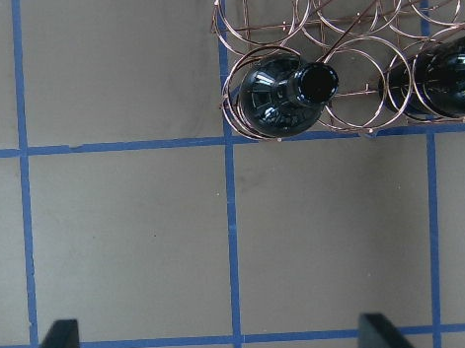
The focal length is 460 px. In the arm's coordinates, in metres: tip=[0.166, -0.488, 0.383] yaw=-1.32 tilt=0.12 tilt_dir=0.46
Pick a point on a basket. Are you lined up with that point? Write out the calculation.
Basket: pixel (338, 31)
Where the gripper would land: (202, 215)
Error right in the image ~ 0.154 m
Error up in the image ~ 0.207 m
Image right, in the arm's axes = (cos(yaw), sin(yaw)) = (cos(-1.32), sin(-1.32)) = (0.248, -0.969)
Image up, in the arm's axes = (-sin(yaw), cos(yaw)) = (0.969, 0.248)
Move = error right * image right + error up * image up = 0.154 * (0.248, -0.969) + 0.207 * (0.969, 0.248) = (0.239, -0.098) m
Goal = tip + move = (0.166, -0.488) + (0.239, -0.098) = (0.405, -0.586) m
Length of the move = sqrt(0.239**2 + (-0.098)**2) = 0.258 m
Lined up (within 0.02 m)? 0.258 >= 0.02, so no
